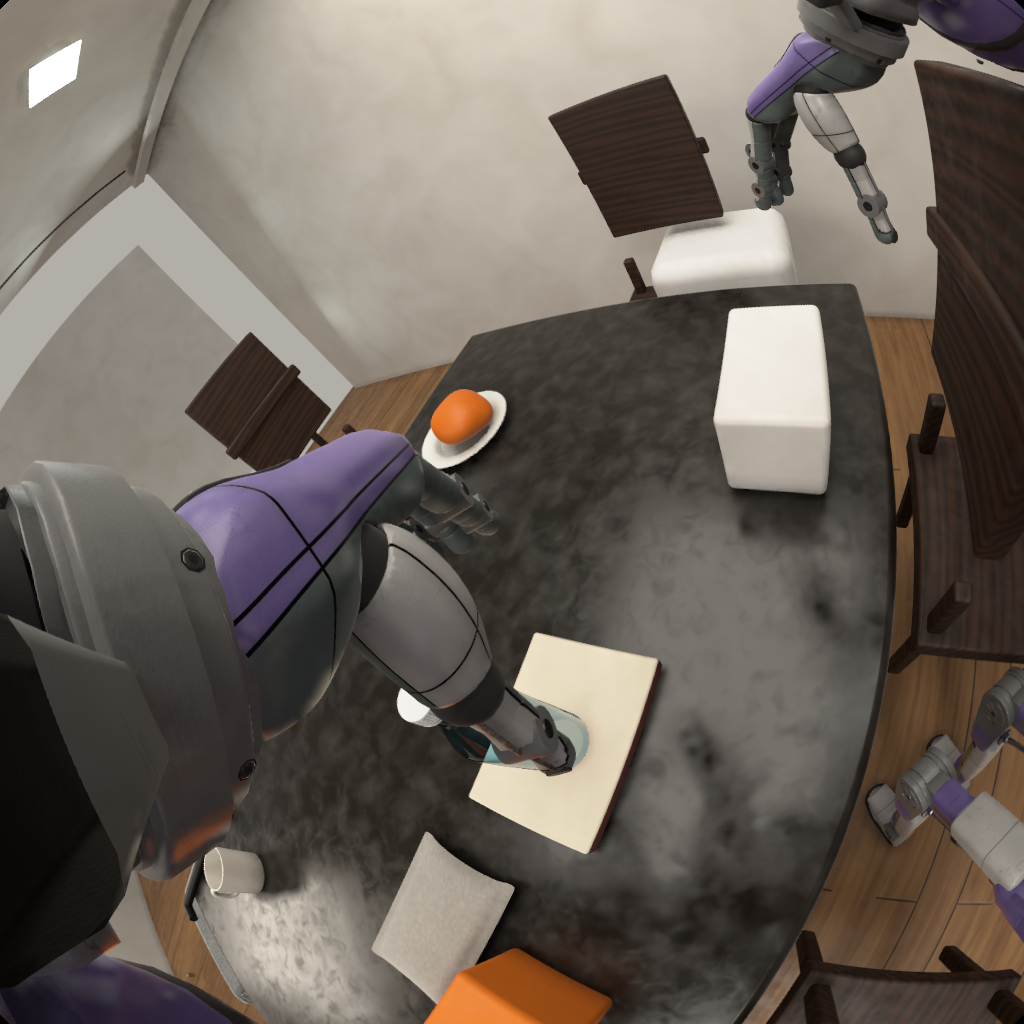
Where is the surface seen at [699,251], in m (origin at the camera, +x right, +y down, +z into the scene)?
(0.512, -0.712, 0.956)

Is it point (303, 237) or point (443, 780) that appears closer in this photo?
point (443, 780)

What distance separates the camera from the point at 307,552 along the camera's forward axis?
2.61 inches

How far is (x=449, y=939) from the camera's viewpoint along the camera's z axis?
311 mm

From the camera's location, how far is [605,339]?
0.821 metres

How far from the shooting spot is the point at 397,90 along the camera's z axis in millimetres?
1255

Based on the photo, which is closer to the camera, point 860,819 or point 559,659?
point 559,659

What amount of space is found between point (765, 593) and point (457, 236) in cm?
231.3

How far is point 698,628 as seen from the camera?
0.431 metres

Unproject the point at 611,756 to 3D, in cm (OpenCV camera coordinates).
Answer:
(10.0, 24.5, 37.8)

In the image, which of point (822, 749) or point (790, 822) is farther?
point (822, 749)

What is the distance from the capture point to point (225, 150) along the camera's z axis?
5.510 ft

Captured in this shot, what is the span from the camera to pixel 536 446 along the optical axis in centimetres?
74.2

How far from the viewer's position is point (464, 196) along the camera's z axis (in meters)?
1.750

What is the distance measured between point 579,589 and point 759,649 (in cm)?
23.7

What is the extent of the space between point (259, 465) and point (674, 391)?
137.2 cm

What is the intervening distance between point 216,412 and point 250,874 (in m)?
1.348

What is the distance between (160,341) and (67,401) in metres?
1.288

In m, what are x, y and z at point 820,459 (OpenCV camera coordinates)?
(0.329, -0.056, 0.377)

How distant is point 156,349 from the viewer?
3441mm

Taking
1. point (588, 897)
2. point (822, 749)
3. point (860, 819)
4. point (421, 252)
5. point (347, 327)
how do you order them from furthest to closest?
point (347, 327), point (421, 252), point (860, 819), point (588, 897), point (822, 749)

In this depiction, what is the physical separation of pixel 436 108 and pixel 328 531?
2.224m

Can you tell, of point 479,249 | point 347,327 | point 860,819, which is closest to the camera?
point 860,819
